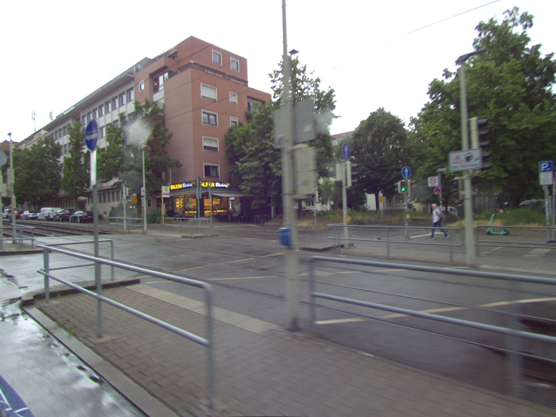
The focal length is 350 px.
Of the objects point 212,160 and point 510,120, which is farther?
point 212,160

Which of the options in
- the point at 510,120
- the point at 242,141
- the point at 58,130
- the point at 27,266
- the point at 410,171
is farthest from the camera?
the point at 58,130

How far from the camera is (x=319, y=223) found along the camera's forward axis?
27.8 metres

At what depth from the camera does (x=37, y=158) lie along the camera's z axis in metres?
54.3

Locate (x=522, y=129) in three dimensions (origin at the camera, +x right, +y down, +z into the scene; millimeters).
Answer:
(13435, -4206, 19469)

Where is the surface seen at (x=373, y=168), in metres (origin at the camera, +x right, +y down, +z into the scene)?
(10.77, -4.44, 39.40)

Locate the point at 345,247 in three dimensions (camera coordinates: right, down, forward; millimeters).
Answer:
(2437, 1371, 12555)

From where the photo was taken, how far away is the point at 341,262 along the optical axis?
9.38 meters

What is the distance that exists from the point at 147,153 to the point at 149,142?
2860 millimetres

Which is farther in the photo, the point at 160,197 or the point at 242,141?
the point at 160,197

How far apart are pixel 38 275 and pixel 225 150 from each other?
31381mm

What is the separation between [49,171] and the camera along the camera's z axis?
5401 cm

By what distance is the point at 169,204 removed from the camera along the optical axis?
39.4 metres

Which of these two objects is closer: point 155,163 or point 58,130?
point 155,163

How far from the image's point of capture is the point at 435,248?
42.4ft

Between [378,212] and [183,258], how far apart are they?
2712 centimetres

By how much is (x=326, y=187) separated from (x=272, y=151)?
75.5ft

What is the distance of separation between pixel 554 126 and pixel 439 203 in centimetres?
1082

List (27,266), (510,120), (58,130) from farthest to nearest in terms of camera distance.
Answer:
(58,130) → (510,120) → (27,266)

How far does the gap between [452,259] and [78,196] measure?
5124 centimetres

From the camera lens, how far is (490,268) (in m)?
8.38

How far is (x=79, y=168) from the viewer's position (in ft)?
155

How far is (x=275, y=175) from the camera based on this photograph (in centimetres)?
2824
